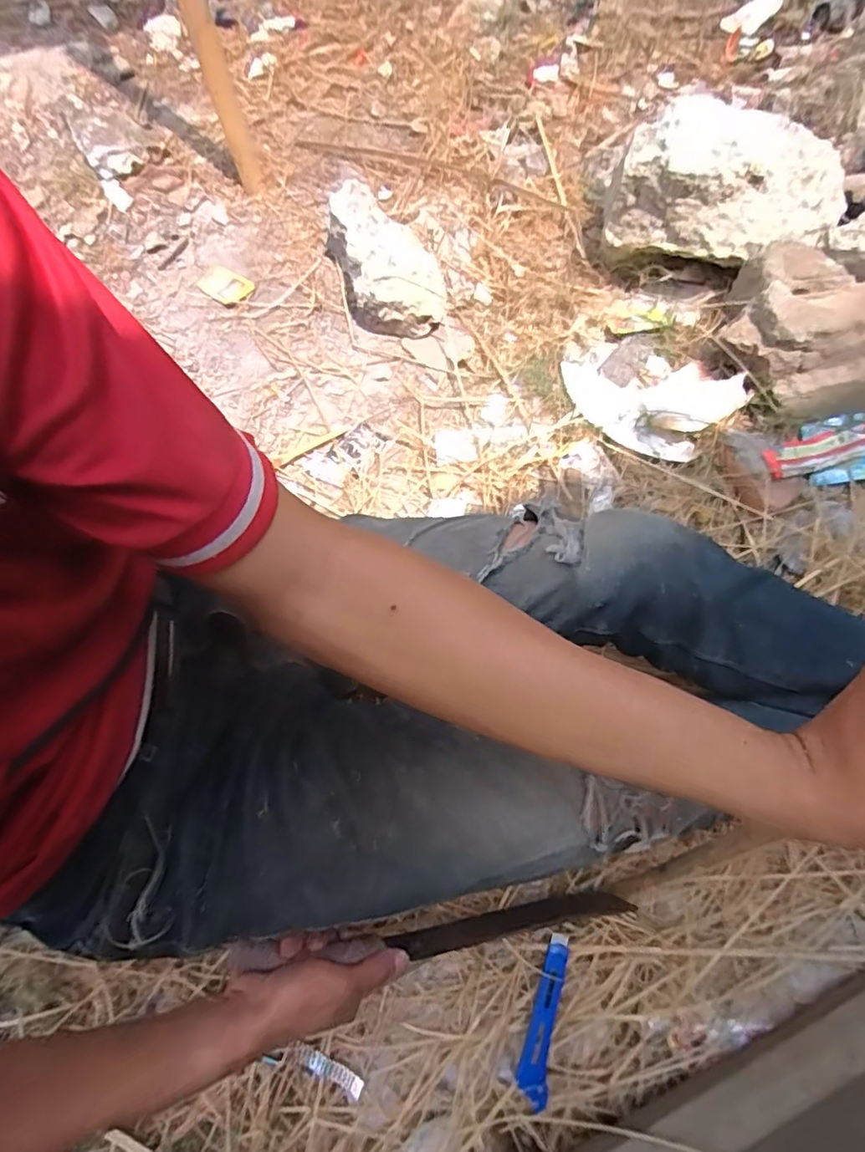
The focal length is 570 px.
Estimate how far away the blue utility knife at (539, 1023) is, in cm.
58.5
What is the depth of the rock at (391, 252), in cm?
104.4
